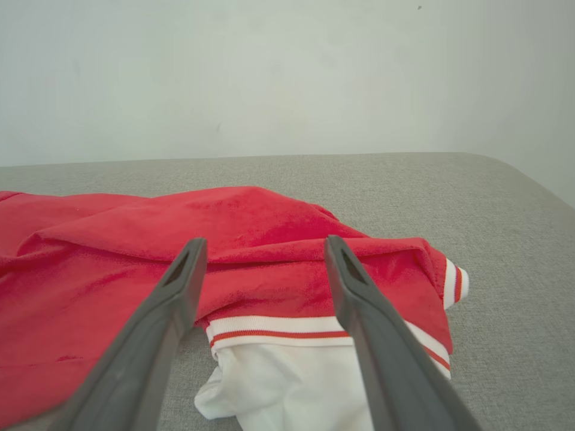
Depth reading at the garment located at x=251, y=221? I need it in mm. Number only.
227
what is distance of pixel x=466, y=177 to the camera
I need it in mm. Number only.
411
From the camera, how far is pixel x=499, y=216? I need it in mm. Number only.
324
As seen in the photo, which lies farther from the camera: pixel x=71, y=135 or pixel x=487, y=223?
pixel x=71, y=135
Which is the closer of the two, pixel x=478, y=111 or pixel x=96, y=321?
pixel x=96, y=321
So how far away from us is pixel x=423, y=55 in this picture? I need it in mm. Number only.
574
